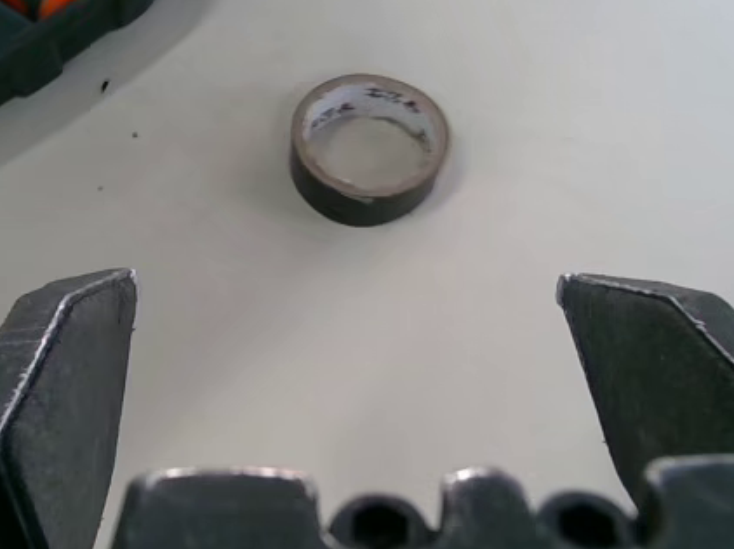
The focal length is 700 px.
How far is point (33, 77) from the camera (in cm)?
22.5
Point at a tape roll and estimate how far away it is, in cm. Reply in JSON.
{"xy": [357, 94], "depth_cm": 22.0}
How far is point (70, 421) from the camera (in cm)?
7.1
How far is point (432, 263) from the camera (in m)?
0.208
